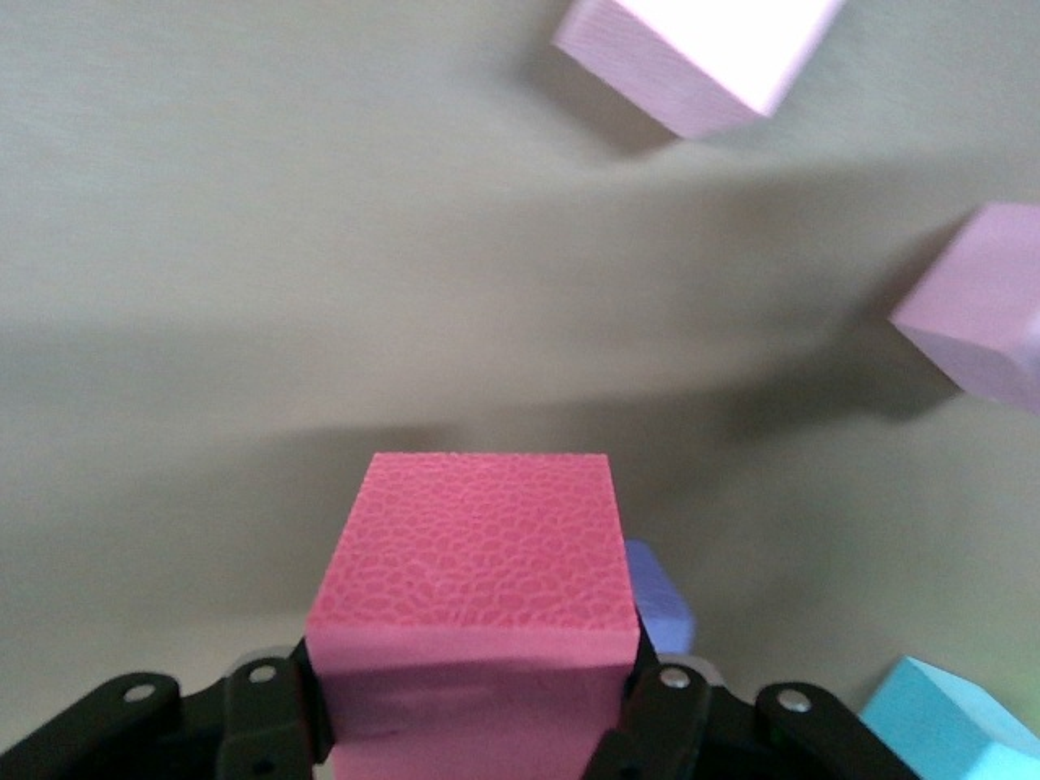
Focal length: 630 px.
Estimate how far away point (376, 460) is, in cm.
16.1
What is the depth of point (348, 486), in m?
0.260
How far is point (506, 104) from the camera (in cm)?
22.7
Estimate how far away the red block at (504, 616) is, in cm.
11.6
